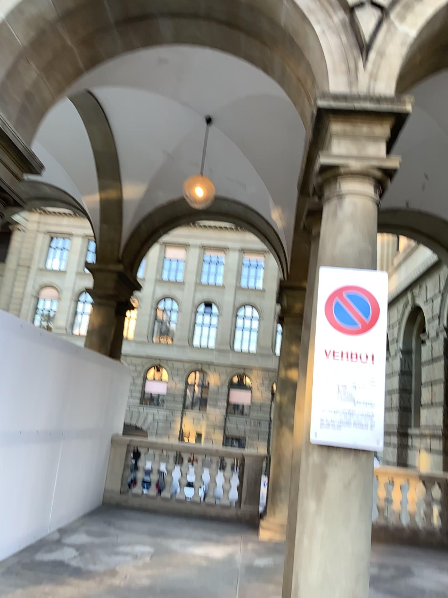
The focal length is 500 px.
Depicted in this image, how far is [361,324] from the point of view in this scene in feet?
9.47

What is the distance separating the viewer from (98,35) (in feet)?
14.5

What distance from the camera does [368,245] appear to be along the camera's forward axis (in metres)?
3.12

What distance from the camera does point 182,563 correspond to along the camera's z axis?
498 cm

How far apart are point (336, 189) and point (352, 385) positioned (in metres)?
1.26

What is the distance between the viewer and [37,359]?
4.74m

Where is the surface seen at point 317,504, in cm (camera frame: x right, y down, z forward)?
(52, 116, 272)

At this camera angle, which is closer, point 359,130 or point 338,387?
point 338,387

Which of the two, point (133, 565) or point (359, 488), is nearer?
point (359, 488)

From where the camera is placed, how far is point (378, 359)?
2852 millimetres

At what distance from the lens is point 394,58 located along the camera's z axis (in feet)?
11.1

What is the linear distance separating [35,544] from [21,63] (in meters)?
4.37

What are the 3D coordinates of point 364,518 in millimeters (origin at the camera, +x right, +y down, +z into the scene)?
(745, 1193, 2627)

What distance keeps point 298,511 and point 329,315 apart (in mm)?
1124

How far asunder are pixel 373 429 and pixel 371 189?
58.7 inches

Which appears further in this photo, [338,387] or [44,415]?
[44,415]

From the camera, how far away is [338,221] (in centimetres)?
316

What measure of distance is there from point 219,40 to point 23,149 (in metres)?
1.92

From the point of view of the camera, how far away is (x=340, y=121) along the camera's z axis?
3305 mm

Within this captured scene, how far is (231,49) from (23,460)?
4177 mm

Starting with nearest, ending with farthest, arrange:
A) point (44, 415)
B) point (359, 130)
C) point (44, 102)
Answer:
point (359, 130), point (44, 102), point (44, 415)

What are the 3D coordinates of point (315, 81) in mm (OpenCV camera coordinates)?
(694, -1592, 3756)

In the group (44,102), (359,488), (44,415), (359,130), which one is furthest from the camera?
(44,415)
